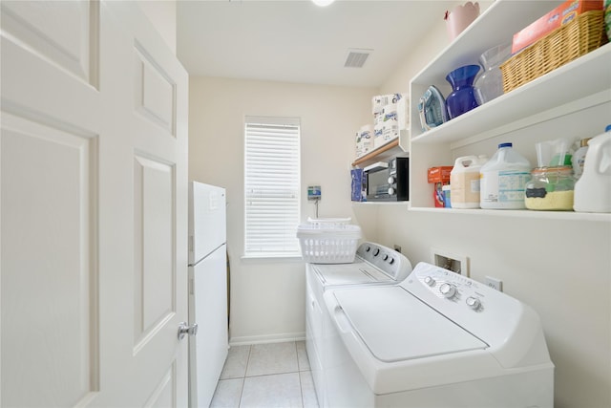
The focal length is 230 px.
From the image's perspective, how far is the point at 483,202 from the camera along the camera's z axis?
0.87m

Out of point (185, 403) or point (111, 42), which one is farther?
point (185, 403)

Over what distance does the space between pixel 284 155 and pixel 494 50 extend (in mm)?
1787

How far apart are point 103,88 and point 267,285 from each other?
213 cm

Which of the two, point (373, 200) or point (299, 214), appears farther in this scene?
point (299, 214)

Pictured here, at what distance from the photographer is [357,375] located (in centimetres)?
83

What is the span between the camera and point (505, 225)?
3.65ft

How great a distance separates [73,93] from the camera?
18.2 inches

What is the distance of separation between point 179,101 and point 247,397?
202cm

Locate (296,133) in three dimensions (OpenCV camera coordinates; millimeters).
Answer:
(-97, -758, 2432)

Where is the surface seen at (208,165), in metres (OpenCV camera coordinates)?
(-0.99, -0.39, 2.30)

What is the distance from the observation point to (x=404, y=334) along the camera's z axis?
0.89m

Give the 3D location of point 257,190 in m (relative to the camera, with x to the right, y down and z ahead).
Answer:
(-0.51, -0.14, 2.38)

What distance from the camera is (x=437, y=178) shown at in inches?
48.2

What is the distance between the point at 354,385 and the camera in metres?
0.87

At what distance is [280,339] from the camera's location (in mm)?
2338

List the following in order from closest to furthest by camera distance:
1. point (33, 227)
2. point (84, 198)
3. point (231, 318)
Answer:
point (33, 227)
point (84, 198)
point (231, 318)

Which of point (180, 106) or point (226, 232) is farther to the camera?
point (226, 232)

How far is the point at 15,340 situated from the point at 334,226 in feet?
6.56

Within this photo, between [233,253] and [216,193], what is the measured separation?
32.4 inches

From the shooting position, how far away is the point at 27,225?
1.26 ft

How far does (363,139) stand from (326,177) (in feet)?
1.82

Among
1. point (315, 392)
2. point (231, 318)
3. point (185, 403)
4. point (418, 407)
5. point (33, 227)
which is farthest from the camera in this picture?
point (231, 318)
